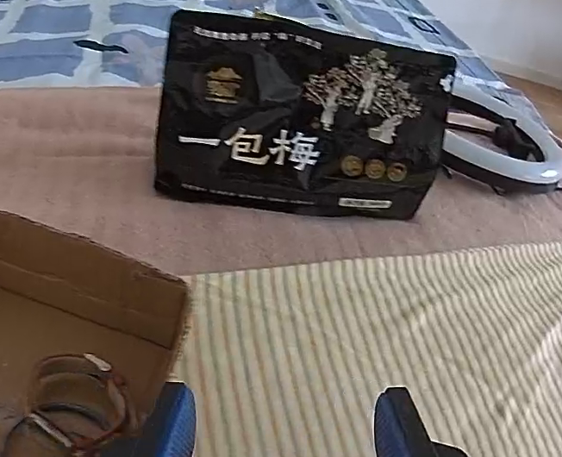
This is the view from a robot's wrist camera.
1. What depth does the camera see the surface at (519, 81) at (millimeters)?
1909 mm or so.
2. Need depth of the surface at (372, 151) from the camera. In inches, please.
I'd estimate 17.1 in.
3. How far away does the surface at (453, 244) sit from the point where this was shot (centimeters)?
Depth: 46.9 cm.
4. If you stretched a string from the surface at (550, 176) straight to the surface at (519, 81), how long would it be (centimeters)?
They're about 158.0 cm apart.
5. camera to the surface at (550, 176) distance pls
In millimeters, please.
559 mm, roughly.
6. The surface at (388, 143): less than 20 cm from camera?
No.
